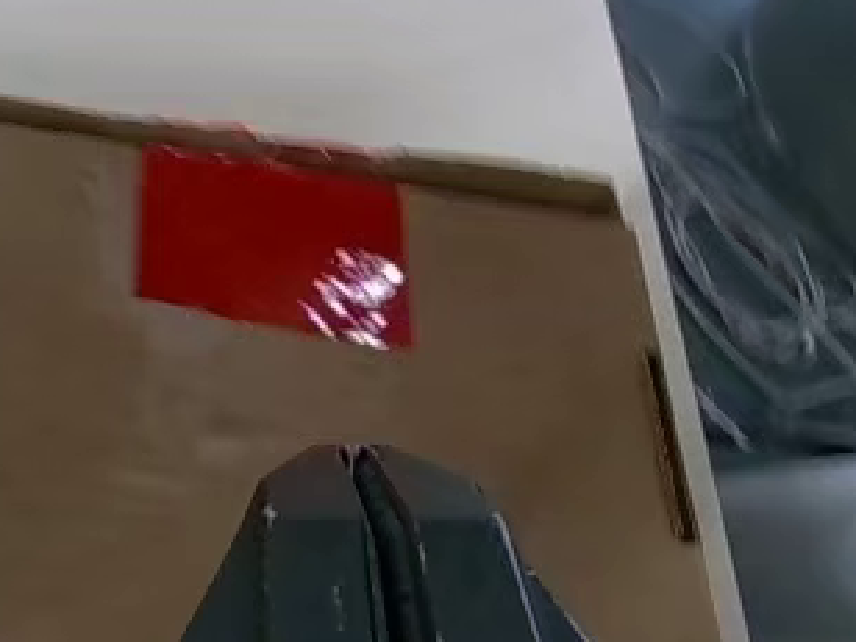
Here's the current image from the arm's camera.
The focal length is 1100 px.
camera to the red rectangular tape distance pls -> About 16 centimeters
